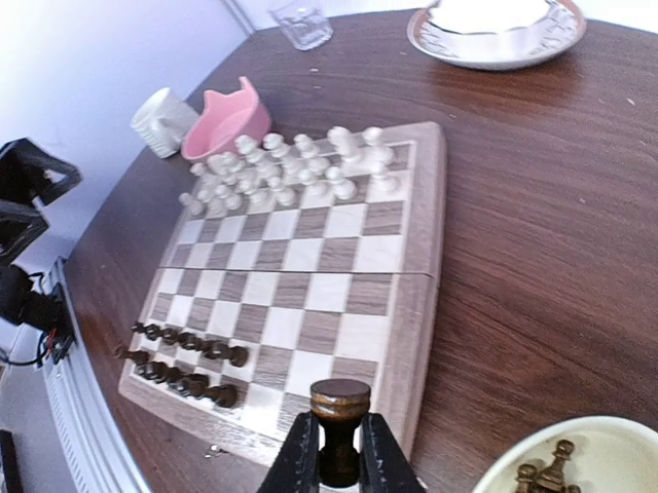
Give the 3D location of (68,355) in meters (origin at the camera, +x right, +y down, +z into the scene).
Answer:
(-0.412, 0.174, 0.413)

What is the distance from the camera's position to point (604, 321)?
0.169 m

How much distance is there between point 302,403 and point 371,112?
0.295 meters

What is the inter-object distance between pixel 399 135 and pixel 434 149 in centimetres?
3.9

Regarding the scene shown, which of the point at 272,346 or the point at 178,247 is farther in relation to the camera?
the point at 178,247

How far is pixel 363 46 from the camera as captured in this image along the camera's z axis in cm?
45.1

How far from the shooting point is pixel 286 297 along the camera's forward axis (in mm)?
255

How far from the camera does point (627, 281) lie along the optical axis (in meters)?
0.171

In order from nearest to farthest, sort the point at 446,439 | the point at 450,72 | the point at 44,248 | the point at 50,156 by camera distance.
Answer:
1. the point at 446,439
2. the point at 50,156
3. the point at 450,72
4. the point at 44,248

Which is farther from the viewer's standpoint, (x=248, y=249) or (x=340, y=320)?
(x=248, y=249)

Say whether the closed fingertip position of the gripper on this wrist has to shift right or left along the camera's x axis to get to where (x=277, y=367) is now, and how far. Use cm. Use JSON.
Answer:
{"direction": "left", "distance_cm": 4.1}

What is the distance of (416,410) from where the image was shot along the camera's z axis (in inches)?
7.33

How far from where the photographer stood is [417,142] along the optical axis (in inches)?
10.84

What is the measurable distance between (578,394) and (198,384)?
9.41 inches

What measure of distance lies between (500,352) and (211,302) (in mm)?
230

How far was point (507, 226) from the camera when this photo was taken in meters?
0.231

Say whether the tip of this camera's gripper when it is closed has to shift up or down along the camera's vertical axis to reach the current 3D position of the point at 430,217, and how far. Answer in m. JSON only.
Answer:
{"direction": "up", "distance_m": 0.073}

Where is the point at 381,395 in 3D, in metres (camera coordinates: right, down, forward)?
(0.028, 0.089, 0.189)

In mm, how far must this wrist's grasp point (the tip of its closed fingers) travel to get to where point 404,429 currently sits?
104

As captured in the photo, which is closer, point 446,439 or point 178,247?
point 446,439

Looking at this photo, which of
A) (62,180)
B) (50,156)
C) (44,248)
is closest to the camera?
(50,156)

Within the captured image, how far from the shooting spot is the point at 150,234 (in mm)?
446

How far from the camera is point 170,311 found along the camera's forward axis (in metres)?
0.306

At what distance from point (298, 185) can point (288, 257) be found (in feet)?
0.246

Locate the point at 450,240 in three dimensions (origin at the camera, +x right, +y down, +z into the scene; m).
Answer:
(0.085, -0.002, 0.247)

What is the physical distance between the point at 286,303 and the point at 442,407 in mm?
131

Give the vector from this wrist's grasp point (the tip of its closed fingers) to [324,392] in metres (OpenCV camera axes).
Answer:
(-0.004, -0.014, -0.003)
